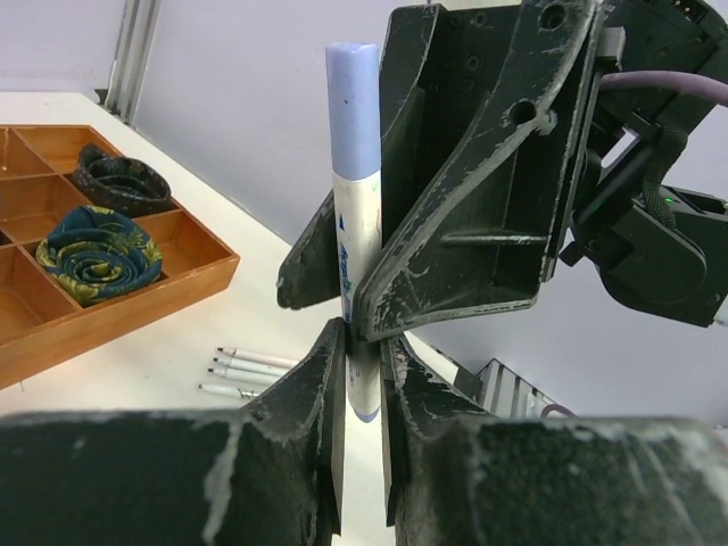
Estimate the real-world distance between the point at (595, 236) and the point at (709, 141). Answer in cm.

40.1 centimetres

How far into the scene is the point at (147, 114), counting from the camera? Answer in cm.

72.9 centimetres

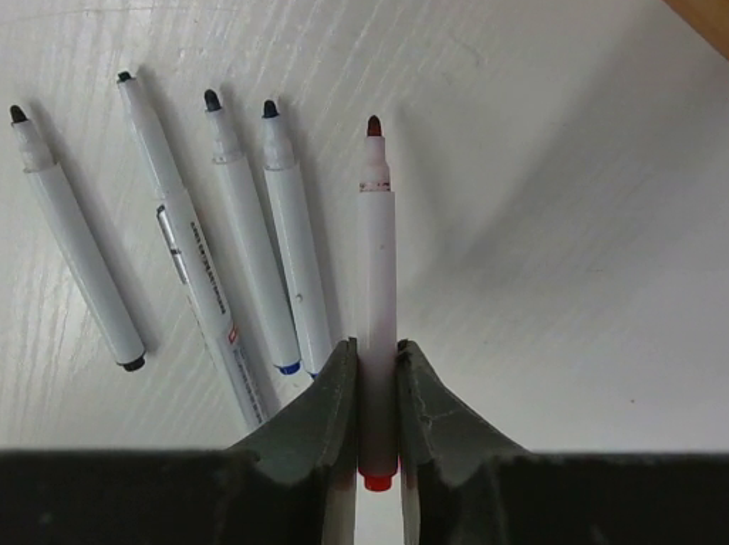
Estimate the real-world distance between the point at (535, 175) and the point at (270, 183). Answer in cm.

6.5 centimetres

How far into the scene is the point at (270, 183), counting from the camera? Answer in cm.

14.0 centimetres

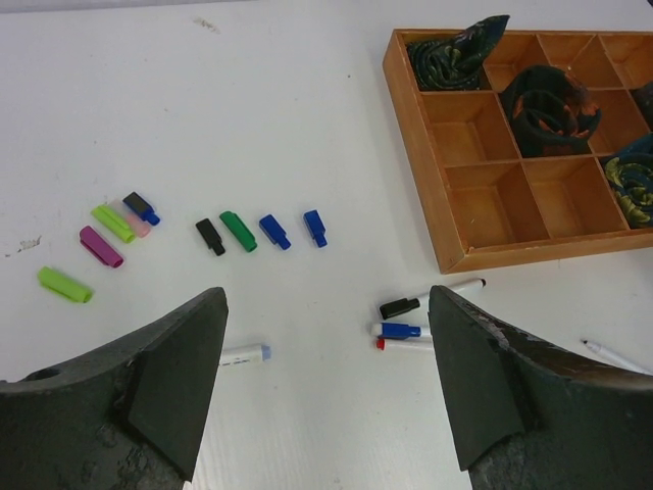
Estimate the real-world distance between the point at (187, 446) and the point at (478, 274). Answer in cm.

32.3 centimetres

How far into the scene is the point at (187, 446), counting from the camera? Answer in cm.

10.6 centimetres

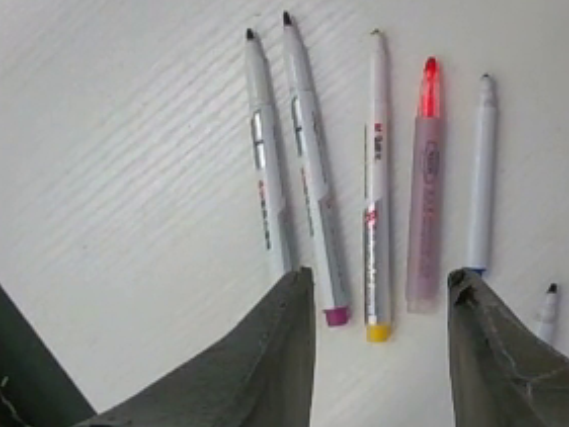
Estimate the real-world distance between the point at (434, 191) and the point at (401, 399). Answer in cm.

8.8 centimetres

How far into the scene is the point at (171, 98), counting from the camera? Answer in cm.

35.7 centimetres

